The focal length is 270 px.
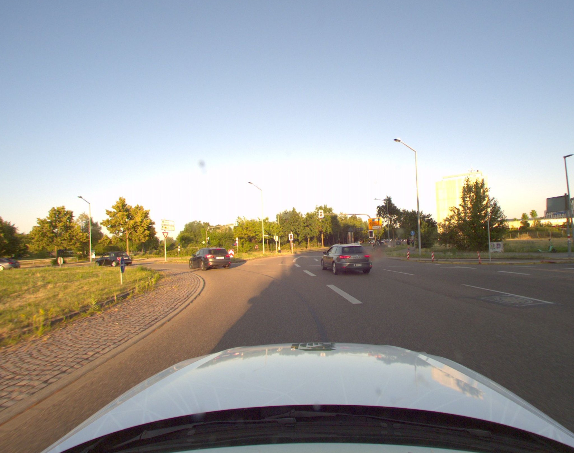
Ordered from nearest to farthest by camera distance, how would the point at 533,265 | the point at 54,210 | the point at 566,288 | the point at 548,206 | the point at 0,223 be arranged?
the point at 566,288 → the point at 533,265 → the point at 548,206 → the point at 54,210 → the point at 0,223

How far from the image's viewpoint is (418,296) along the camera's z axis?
674 cm

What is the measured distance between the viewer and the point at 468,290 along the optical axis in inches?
285

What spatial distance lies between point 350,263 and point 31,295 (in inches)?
410

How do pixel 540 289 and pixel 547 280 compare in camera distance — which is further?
pixel 547 280

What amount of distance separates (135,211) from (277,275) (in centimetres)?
4275

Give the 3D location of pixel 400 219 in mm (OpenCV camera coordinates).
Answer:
(23440, -1475, 53912)

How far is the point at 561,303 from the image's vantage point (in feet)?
17.7

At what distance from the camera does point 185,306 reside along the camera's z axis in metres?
6.78

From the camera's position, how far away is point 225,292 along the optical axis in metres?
8.75

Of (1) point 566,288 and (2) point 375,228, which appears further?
(2) point 375,228

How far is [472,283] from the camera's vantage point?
8.33 m

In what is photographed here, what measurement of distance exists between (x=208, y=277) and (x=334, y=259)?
613 cm

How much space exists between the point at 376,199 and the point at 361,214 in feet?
68.1

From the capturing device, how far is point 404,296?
22.3 ft

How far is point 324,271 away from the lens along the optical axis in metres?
14.2

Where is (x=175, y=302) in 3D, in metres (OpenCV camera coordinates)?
(-2.79, 1.93, 7.07)

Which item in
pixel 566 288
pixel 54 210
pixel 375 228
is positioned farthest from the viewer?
pixel 54 210

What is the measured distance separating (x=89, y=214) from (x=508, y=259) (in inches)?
2156

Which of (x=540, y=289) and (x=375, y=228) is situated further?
(x=375, y=228)

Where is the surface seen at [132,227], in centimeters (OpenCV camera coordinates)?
(-2454, 21, 4603)

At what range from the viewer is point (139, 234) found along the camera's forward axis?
4592 cm

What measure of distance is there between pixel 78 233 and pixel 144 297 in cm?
4834
